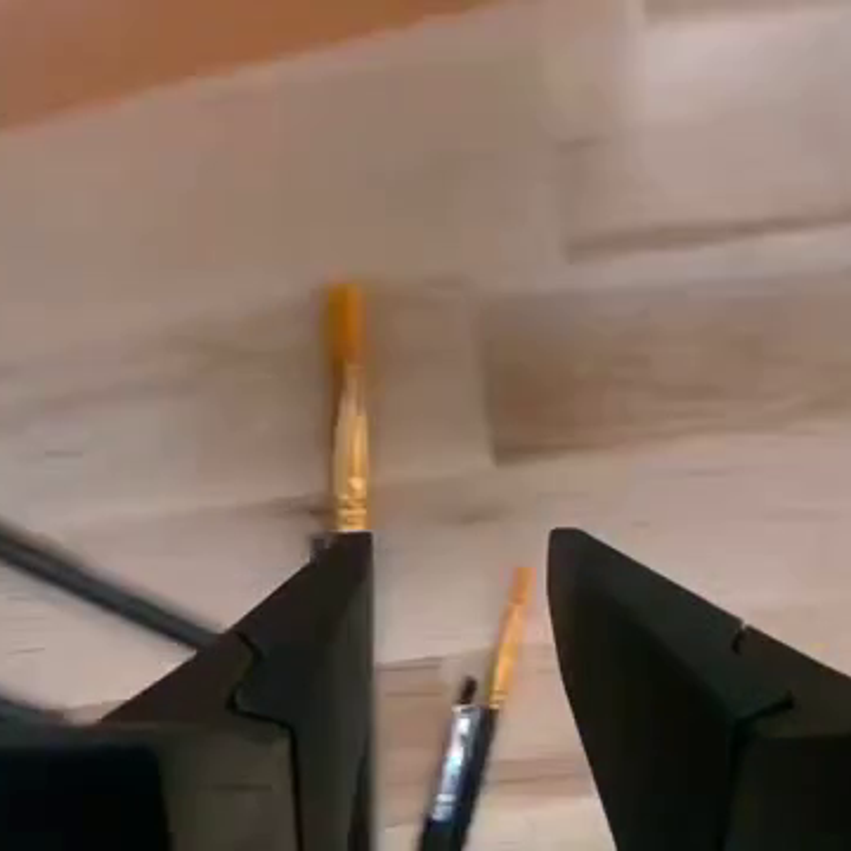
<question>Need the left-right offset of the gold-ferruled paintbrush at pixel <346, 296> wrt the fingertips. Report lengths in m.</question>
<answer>0.023 m left</answer>
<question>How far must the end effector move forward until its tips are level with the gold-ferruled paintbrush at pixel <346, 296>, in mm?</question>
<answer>approximately 73 mm</answer>
